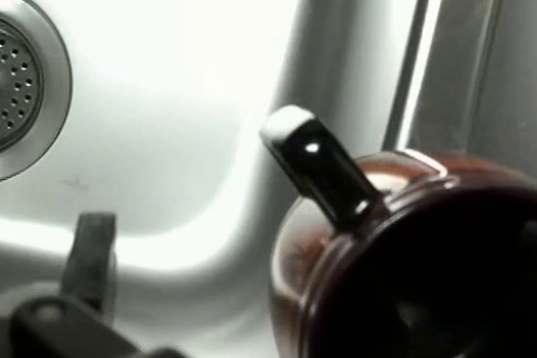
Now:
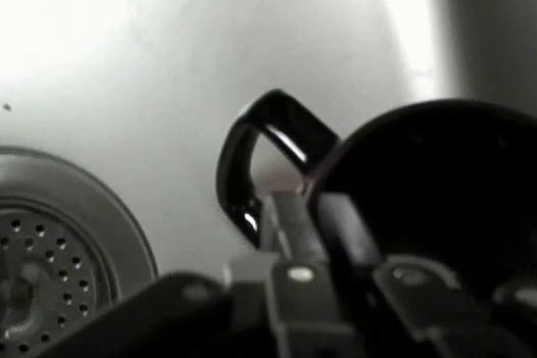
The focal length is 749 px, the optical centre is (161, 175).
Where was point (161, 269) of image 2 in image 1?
[73, 104]
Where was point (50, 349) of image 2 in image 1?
on the gripper
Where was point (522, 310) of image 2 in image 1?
on the gripper
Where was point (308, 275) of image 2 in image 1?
on the gripper
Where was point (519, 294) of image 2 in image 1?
on the gripper
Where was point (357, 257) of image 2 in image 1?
on the gripper
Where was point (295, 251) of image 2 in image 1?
on the gripper
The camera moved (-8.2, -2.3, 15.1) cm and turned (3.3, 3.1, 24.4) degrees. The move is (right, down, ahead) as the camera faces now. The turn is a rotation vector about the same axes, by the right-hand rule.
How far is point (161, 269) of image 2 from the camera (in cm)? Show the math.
Same point in image 1: (73, 104)
Lens distortion: small
Without the rotation = (73, 104) rotated by (-3.3, -3.1, -24.4) degrees = (20, 197)
Disparity in x = 20 - 161 = -141 px
Pixels from centre = 20 - 161 = -141 px
Depth = (focal length * move right - pixels from centre * move ahead) / disparity = (749 * (-8.2) - (-141) * 15.1) / (-141) = (-6141.8 - (-2129.1)) / (-141) = -4012.7 / (-141) = 28.5 cm
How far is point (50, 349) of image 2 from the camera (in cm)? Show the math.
Same point in image 1: it moves with the camera, so can't triangulate
Depth by eye: about 10.7 cm
